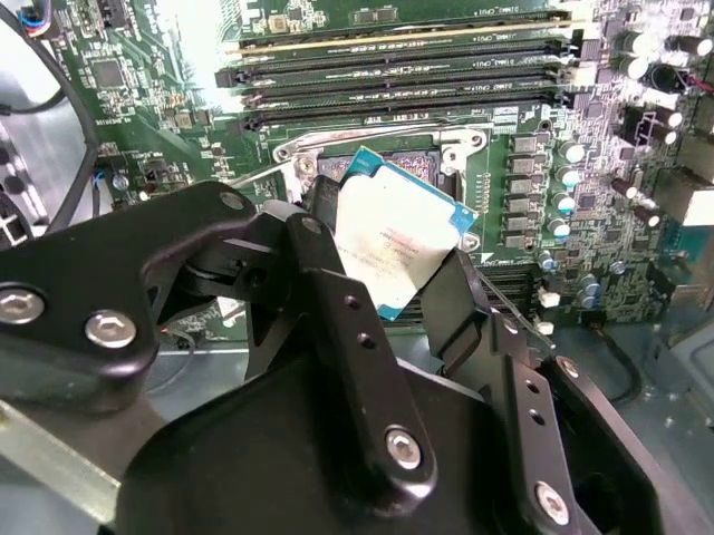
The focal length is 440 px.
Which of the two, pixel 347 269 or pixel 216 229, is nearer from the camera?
pixel 216 229

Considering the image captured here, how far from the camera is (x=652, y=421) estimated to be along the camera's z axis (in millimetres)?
209

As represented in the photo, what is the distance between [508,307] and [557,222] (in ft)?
0.180

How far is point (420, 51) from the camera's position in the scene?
0.190 m

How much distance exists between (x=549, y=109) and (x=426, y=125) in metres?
0.057

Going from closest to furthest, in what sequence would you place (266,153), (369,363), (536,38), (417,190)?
(369,363) < (417,190) < (536,38) < (266,153)

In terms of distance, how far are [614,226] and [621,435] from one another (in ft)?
0.545

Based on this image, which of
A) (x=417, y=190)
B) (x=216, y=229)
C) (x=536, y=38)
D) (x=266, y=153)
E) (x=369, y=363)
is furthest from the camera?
(x=266, y=153)

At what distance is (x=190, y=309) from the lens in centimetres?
10.2

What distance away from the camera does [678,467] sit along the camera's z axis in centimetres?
18.7

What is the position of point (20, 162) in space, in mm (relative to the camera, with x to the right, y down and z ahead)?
(-185, -56, 241)

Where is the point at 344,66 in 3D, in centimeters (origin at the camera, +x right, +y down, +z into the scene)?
(-0.5, -8.7, 19.3)

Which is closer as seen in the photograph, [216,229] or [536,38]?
[216,229]

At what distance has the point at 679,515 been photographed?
0.271ft

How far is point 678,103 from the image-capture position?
0.645 ft

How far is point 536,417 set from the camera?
89 millimetres

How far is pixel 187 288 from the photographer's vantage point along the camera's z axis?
0.338ft

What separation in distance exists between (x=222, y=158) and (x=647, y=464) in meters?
0.205

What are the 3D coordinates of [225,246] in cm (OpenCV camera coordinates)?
(-3.0, -0.4, 10.2)

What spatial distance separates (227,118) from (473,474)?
0.623 ft

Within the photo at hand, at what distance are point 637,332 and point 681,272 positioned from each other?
5.0cm

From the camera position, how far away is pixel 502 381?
96mm

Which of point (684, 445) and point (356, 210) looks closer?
point (356, 210)
